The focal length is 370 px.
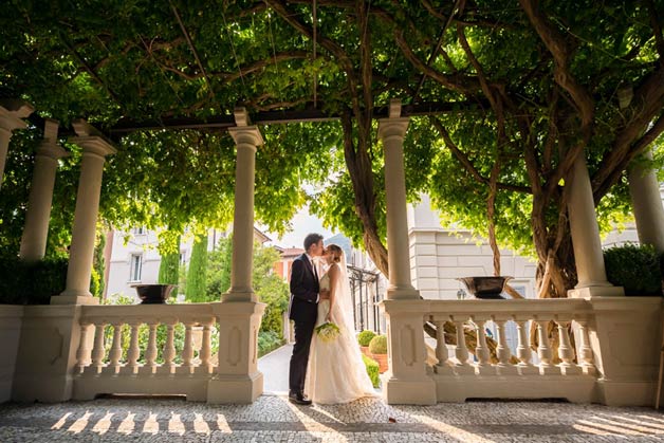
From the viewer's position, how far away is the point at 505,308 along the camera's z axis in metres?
4.15

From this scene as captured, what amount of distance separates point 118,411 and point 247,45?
4.01 meters

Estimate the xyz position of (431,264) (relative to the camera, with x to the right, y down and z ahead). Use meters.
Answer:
(3.07, 1.33, 11.44)

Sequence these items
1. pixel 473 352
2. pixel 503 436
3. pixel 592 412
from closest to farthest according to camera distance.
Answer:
pixel 503 436 < pixel 592 412 < pixel 473 352

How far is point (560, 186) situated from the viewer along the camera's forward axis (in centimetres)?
493

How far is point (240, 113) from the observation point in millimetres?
4688

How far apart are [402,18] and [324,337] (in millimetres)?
3325

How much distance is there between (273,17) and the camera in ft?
13.1

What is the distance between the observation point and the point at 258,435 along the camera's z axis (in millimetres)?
2982

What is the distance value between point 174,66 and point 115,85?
0.71 meters

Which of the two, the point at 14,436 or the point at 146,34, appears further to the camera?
the point at 146,34

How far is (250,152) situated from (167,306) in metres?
2.14

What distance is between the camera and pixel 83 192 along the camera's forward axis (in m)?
4.84

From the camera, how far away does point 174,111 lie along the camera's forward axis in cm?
482

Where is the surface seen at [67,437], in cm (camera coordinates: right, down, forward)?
(-210, 171, 296)

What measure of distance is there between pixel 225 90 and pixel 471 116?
3170mm

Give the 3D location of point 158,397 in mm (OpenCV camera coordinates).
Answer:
(-1993, 2011, 4270)

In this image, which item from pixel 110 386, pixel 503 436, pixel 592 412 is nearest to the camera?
pixel 503 436

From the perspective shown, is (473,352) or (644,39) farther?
(473,352)

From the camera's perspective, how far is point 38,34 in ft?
11.5

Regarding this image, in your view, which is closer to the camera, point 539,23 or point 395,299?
point 539,23

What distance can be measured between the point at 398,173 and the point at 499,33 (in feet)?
6.42

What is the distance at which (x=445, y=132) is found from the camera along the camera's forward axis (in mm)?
5289
